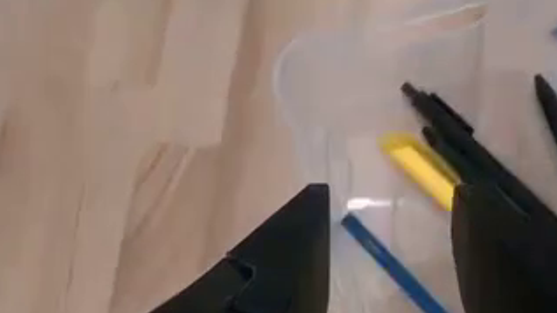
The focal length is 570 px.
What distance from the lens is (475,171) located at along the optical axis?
27.8 cm

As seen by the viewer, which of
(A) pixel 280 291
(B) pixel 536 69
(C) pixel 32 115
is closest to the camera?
(A) pixel 280 291

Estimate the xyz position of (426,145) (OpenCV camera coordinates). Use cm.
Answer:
(7.8, -0.6, 29.4)

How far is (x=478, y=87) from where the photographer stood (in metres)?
0.294

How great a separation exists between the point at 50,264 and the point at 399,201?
0.630 ft

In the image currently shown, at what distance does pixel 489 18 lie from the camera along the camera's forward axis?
0.300 m

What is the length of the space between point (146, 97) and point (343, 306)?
0.162m

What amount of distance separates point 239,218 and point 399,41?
0.427ft

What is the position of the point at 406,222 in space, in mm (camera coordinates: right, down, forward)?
(66, 33, 288)

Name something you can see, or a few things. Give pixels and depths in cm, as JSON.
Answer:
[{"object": "blue pen", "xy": [399, 282], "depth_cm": 28.2}]

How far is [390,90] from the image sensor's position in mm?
305

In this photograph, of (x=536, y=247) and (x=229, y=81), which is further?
(x=229, y=81)

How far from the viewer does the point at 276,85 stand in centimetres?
32.2

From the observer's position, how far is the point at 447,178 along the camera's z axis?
282 mm

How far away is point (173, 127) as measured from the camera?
0.331 m

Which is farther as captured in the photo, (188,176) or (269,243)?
(188,176)

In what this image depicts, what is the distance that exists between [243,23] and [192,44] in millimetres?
33

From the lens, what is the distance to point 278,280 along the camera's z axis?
70 millimetres
